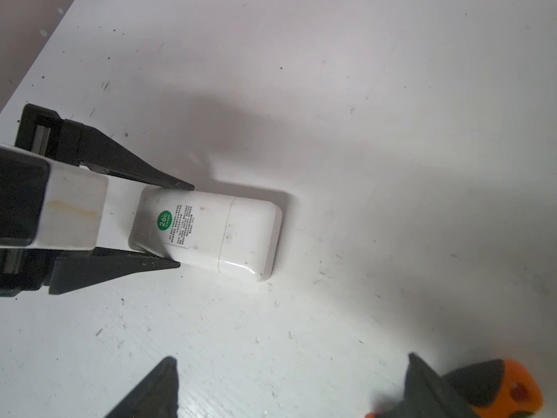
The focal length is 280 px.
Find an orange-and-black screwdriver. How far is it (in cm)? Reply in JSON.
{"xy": [496, 390], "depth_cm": 12.3}
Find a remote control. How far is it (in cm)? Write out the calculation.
Location: (215, 229)
Endpoints: (197, 267), (216, 194)
Span in pixels = √((216 − 197)² + (267 − 194)²) = 75 px
Physical span ≈ 5.3 cm
Distance from the camera = focal length × physical span / span in pixels = 280 × 5.3 / 75 = 19.8 cm
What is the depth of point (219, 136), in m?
0.257
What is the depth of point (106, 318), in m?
0.241
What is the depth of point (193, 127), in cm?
27.3
